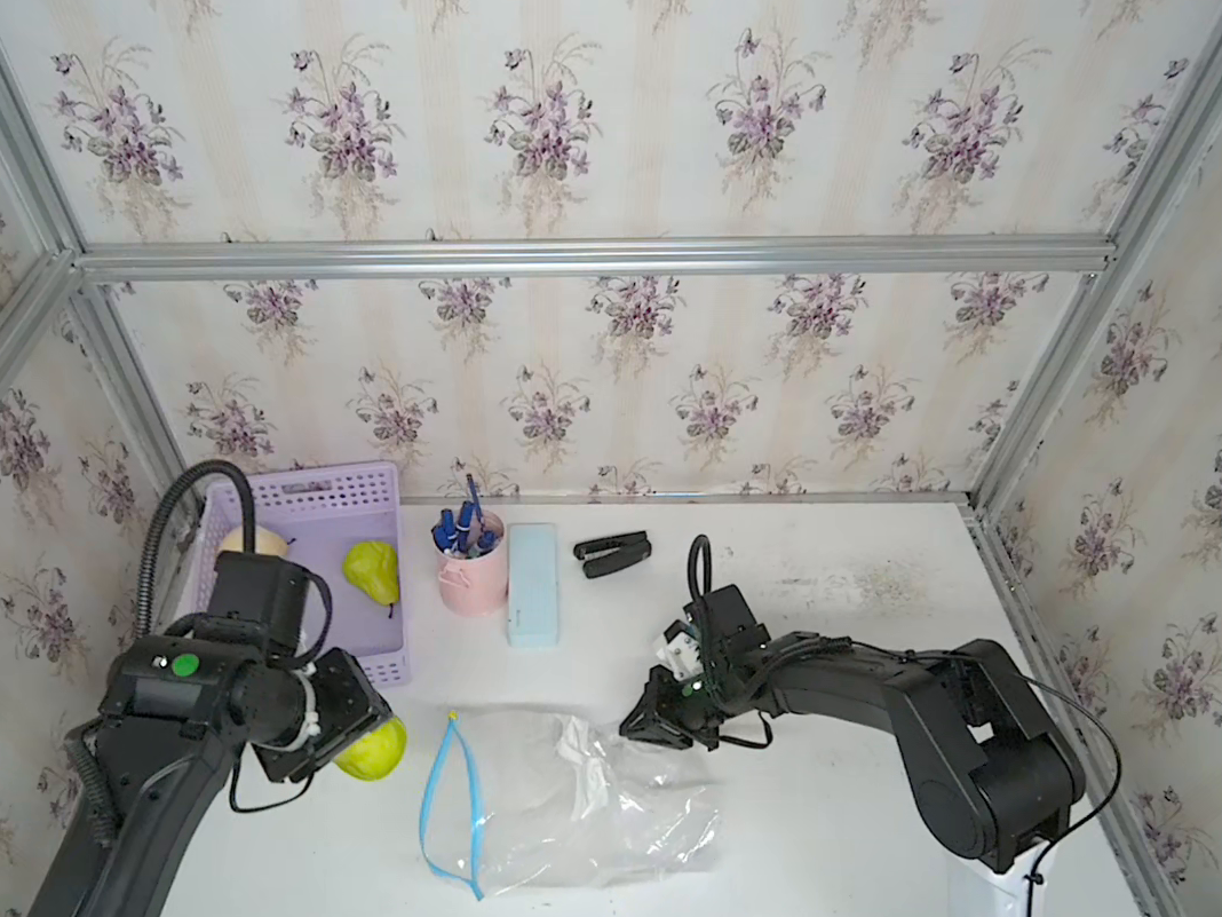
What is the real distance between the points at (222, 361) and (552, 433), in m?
0.446
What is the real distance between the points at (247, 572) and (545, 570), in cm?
58.5
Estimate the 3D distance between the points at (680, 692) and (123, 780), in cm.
57.4
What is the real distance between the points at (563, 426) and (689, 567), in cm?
40.1
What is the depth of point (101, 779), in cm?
45.4
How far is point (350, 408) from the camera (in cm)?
114.9
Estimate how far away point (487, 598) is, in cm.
108.7
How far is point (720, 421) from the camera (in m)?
1.181
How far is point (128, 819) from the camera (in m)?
0.439
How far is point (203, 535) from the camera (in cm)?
107.8
